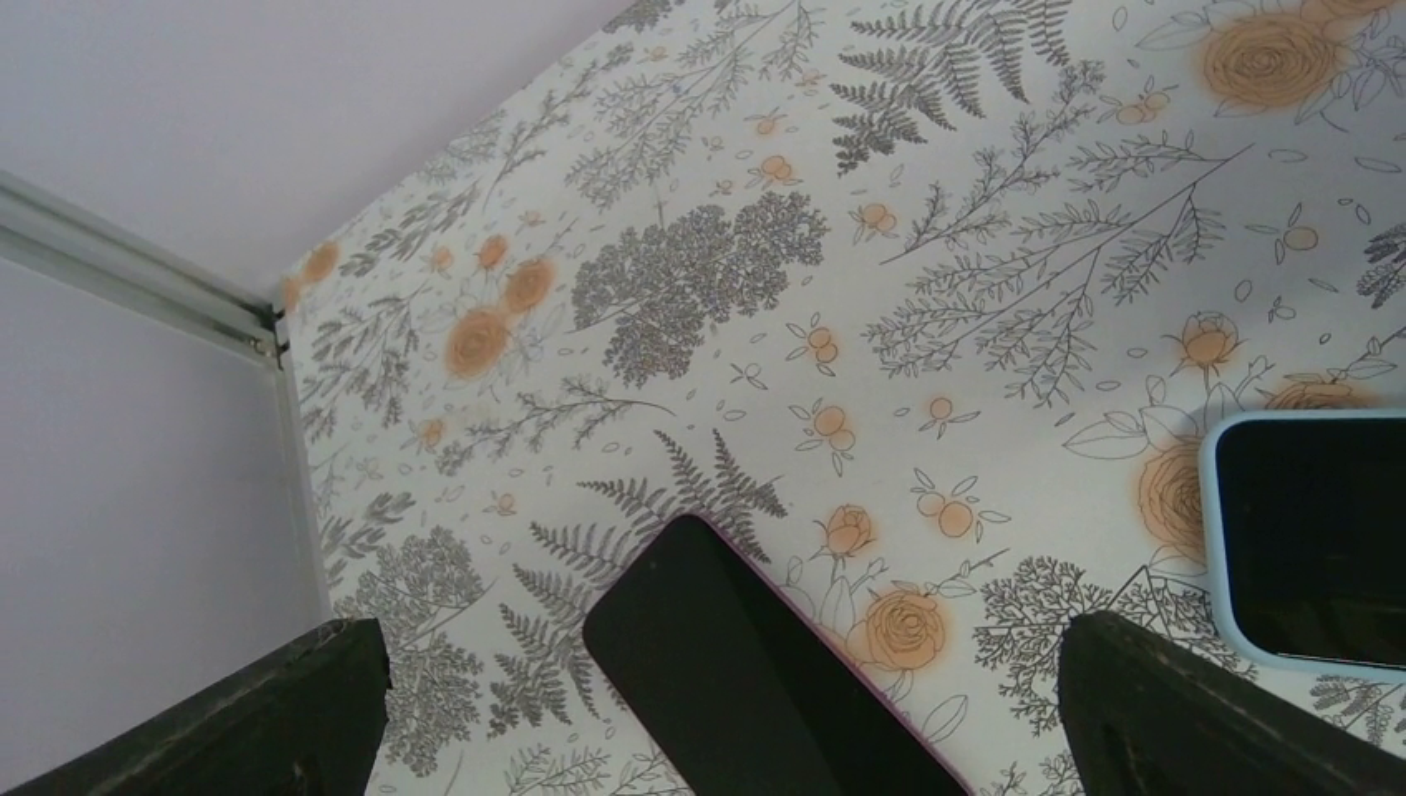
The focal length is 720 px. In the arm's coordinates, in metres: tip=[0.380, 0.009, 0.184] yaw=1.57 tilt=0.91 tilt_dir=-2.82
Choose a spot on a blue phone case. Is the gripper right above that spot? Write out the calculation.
Blue phone case: at (1222, 576)
Spot straight below the gripper: (917, 687)
Gap right in the picture: about 0.094 m
Gap up in the picture: about 0.029 m
Picture right, in the arm's axes = (cos(yaw), sin(yaw)) = (cos(1.57), sin(1.57)) = (0.001, 1.000)
Picture up, in the arm's axes = (-sin(yaw), cos(yaw)) = (-1.000, 0.001)
Move = gap right * picture right + gap up * picture up = 0.094 * (0.001, 1.000) + 0.029 * (-1.000, 0.001) = (-0.029, 0.094) m
Target = tip + move = (0.380, 0.009) + (-0.029, 0.094) = (0.351, 0.103) m
Length of the move = sqrt((-0.029)^2 + 0.094^2) = 0.098 m
Lined up (within 0.02 m)? 0.098 >= 0.02, so no
